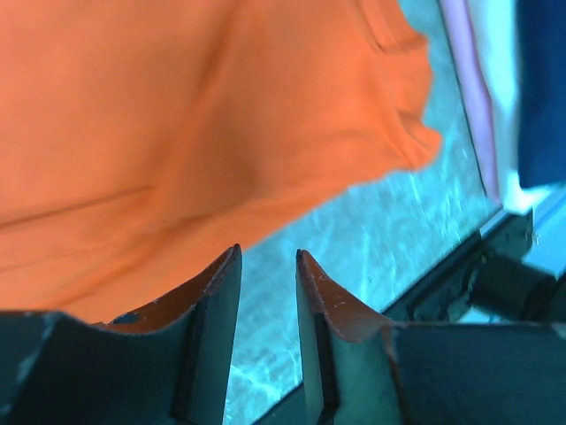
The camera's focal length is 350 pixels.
fingertip-to-orange cloth at <173, 128> distance - 9 centimeters
sideways move to the magenta cloth at <476, 97> - Right 16 centimeters
forward reach from the gripper tips to the magenta cloth at <476, 97> - 17 centimeters
